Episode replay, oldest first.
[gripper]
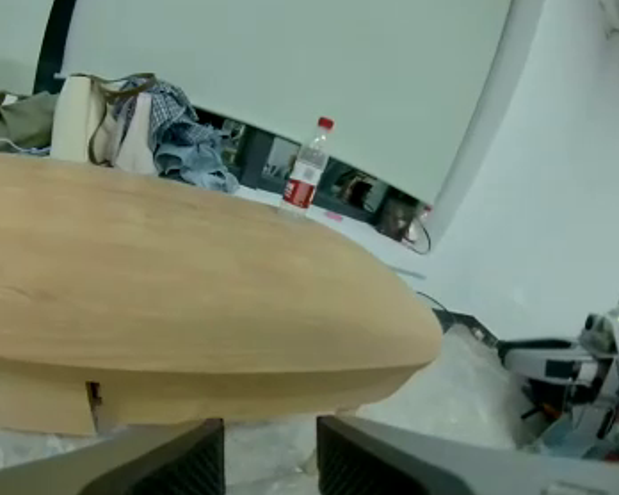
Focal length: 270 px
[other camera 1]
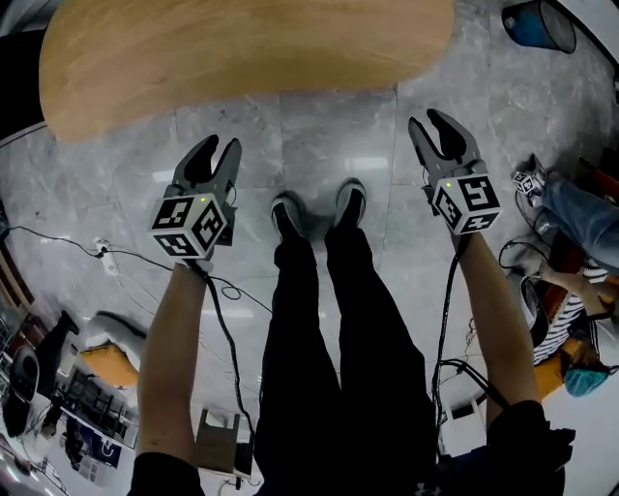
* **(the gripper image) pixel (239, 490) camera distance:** 39.9 cm
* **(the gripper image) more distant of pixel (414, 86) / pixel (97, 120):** pixel (414, 86)
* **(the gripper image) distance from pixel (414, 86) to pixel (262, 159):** 73.6 cm
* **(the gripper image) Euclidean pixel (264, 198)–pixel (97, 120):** 63.5 cm
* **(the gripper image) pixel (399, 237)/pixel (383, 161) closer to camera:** pixel (383, 161)
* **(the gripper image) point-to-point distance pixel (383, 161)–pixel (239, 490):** 124.9 cm
